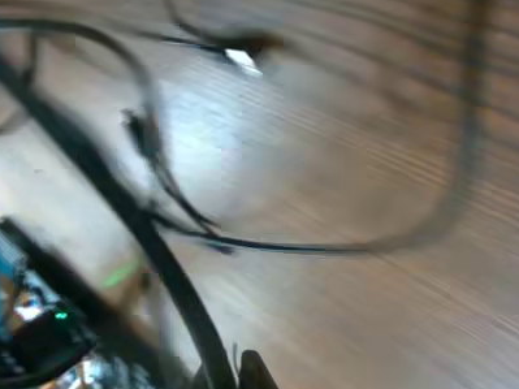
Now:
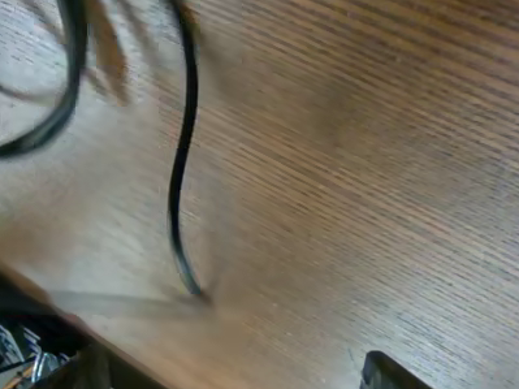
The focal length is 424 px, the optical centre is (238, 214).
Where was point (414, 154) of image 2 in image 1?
[429, 238]
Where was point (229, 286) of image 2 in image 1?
[307, 332]
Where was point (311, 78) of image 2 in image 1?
[365, 190]
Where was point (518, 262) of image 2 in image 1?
[504, 315]
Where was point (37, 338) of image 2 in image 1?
[145, 375]
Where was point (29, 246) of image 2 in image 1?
[153, 295]
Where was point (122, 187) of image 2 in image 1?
[236, 252]
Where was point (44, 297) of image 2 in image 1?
[155, 340]
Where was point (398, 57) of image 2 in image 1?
[414, 182]
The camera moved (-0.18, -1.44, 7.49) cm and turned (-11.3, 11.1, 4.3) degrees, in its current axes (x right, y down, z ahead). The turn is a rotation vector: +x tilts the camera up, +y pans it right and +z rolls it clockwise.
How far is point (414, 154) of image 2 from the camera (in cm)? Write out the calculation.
Same point in image 1: (429, 238)
Lens distortion: small
Without the rotation = (429, 238) rotated by (11.3, -11.1, -4.3) degrees = (337, 144)
Shift in x = 337 - 414 = -77 px
Pixels from centre = 337 - 238 = 99 px
Depth = (focal length × move right - pixels from centre × move ahead) / shift = (424 × (-0.18) - 99 × 7.49) / (-77) = (-76.32 - 741.51) / (-77) = -817.83 / (-77) = 10.6 cm
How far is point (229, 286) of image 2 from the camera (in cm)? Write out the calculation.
Same point in image 1: (307, 332)
Lens distortion: small
Without the rotation = (307, 332) rotated by (11.3, -11.1, -4.3) degrees = (228, 242)
Shift in y = 242 - 286 = -44 px
Pixels from centre = 242 - 214 = 28 px
Depth = (focal length × move down - pixels from centre × move ahead) / shift = (424 × (-1.44) - 28 × 7.49) / (-44) = (-610.56 - 209.72) / (-44) = -820.28 / (-44) = 18.6 cm
